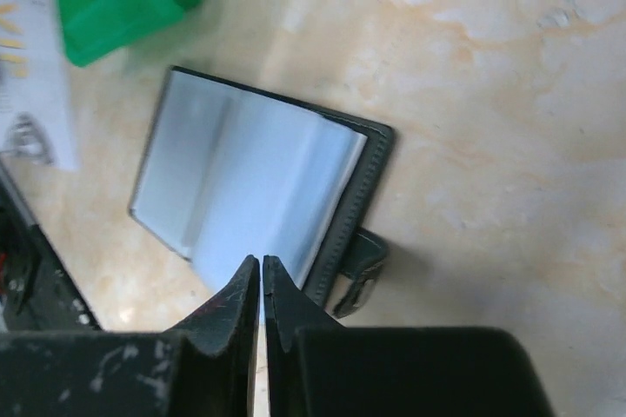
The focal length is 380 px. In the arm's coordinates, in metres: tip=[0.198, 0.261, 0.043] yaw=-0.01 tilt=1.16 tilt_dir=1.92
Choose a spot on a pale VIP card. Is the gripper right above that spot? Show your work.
Pale VIP card: at (16, 110)
Going straight down, the gripper lands at: (304, 264)
Offset right in the picture ≈ -0.075 m
Offset up in the picture ≈ 0.061 m
Picture right, in the arm's axes = (cos(yaw), sin(yaw)) = (cos(-0.01), sin(-0.01)) = (1.000, -0.010)
Picture up, in the arm's axes = (-sin(yaw), cos(yaw)) = (0.010, 1.000)
Move = offset right × picture right + offset up × picture up = -0.075 × (1.000, -0.010) + 0.061 × (0.010, 1.000) = (-0.074, 0.062) m
New position = tip + move = (0.198, 0.261) + (-0.074, 0.062) = (0.124, 0.323) m
Length of the move = √((-0.074)² + 0.062²) = 0.097 m
Lined up (within 0.02 m)? 0.097 ≥ 0.02, so no
